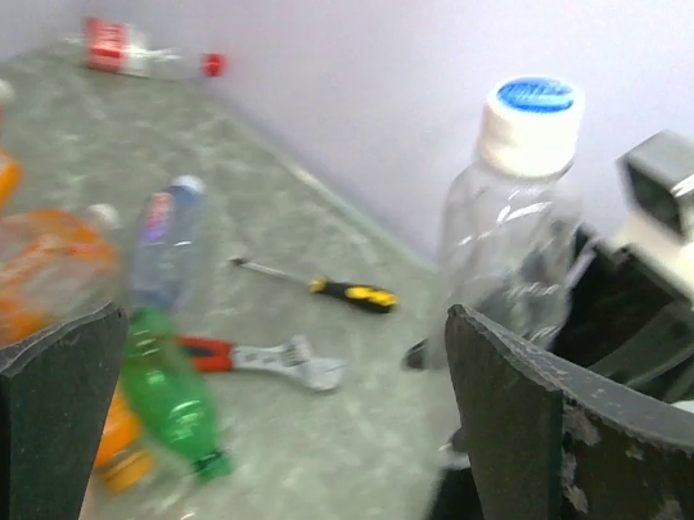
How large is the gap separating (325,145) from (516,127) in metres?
0.64

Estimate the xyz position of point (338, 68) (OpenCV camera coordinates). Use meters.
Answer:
(-0.012, -0.254, 0.731)

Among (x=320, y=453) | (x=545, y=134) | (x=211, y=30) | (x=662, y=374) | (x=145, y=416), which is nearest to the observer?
(x=545, y=134)

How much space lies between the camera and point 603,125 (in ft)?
2.10

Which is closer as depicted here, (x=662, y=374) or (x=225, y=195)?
(x=662, y=374)

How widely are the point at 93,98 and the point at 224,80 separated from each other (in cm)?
20.2

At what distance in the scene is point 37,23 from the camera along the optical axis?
66.4 centimetres

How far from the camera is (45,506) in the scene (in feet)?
0.33

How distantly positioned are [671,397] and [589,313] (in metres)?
0.06

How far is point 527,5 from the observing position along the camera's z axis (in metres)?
0.60

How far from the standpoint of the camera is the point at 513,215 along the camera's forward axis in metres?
0.20

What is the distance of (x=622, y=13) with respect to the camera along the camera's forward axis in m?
0.57

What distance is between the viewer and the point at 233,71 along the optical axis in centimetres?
79.8

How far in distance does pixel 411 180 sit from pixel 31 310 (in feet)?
1.68

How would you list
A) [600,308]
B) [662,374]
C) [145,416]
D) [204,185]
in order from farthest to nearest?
1. [204,185]
2. [145,416]
3. [600,308]
4. [662,374]

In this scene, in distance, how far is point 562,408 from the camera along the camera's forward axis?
0.09 m

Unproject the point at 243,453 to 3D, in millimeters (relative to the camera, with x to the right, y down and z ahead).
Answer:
(-95, 176, 501)

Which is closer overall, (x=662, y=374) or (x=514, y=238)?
(x=514, y=238)

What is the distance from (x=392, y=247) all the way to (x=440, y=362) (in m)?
0.47

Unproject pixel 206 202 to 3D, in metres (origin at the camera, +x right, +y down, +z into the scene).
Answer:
(-0.172, -0.071, 0.666)

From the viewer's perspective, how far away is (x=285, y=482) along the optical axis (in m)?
0.50

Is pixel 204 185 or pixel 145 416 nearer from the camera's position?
pixel 145 416

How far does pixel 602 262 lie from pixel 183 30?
0.71m
